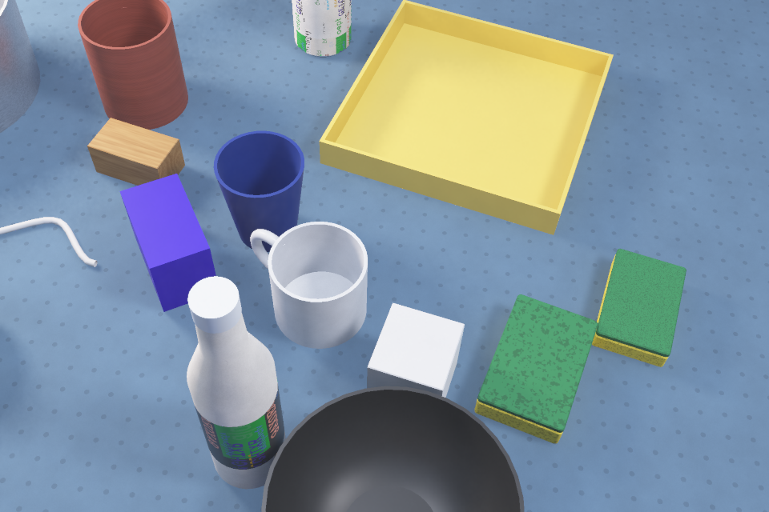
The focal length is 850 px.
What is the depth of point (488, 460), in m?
0.645
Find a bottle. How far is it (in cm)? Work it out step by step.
Position in the image: (233, 386)
Opposite edges: (190, 389), (275, 375)
Apparent span = √((275 - 190)² + (389 - 375)²) = 86 px
Actual span ≈ 5.7 cm
Distance from the camera = focal length · actual span / apparent span = 850 · 5.7 / 86 = 56.3 cm
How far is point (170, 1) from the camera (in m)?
1.033
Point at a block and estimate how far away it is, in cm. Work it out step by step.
Position in the image: (134, 153)
Opposite edges: (91, 141), (181, 169)
Apparent span = √((181 - 91)² + (169 - 141)²) = 94 px
Actual span ≈ 9.0 cm
Distance from the camera = focal length · actual span / apparent span = 850 · 9.0 / 94 = 81.4 cm
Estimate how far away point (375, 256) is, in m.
0.816
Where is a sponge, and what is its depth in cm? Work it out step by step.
Position in the image: (537, 369)
Opposite edges: (495, 352), (579, 383)
Apparent span = √((579 - 495)² + (383 - 352)²) = 90 px
Actual span ≈ 7.4 cm
Distance from the camera = focal length · actual span / apparent span = 850 · 7.4 / 90 = 69.9 cm
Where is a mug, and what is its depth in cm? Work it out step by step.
Position in the image: (316, 275)
Opposite edges: (305, 223), (322, 348)
Apparent span = √((322 - 305)² + (348 - 223)²) = 126 px
Actual span ≈ 11.0 cm
Distance from the camera = focal length · actual span / apparent span = 850 · 11.0 / 126 = 74.2 cm
